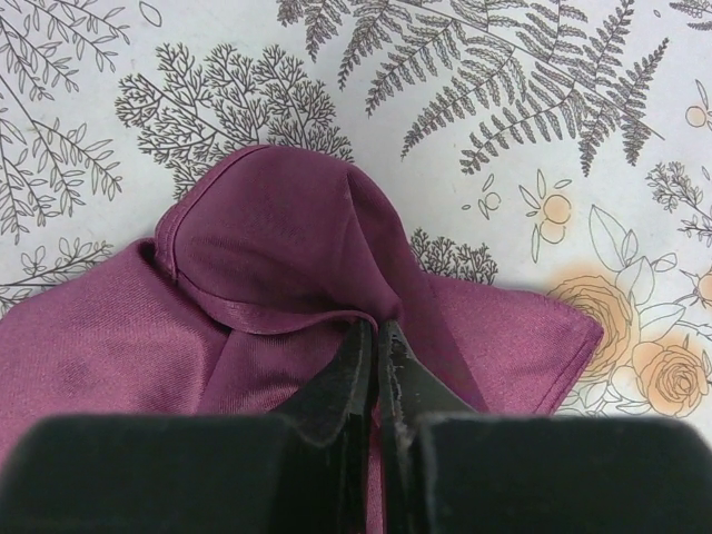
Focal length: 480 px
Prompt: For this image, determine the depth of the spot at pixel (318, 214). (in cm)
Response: Roughly 14.7 centimetres

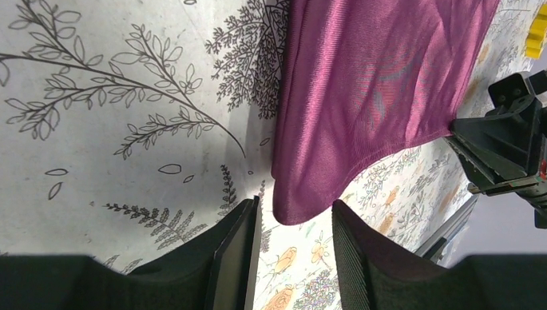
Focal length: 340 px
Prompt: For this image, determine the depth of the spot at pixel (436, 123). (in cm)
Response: Roughly 27.6 centimetres

